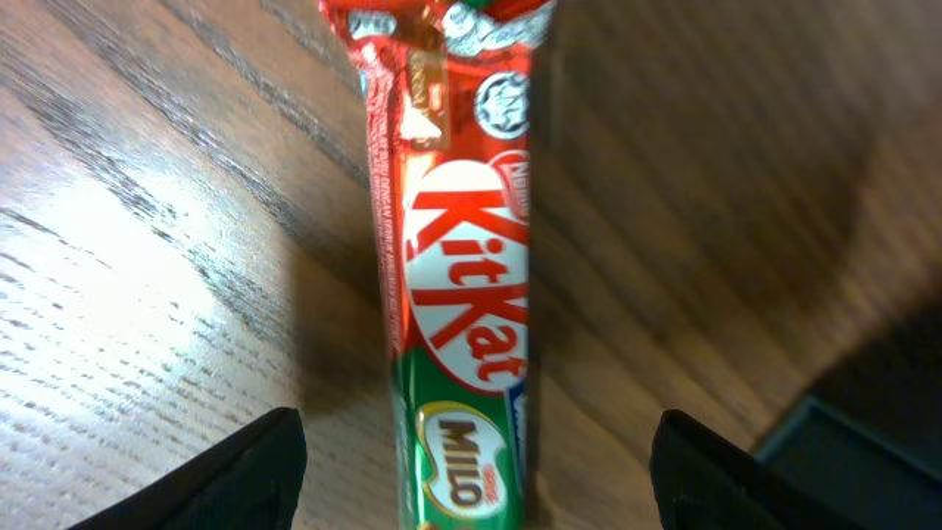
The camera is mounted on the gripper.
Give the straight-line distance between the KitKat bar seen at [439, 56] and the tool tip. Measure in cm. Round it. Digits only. 7
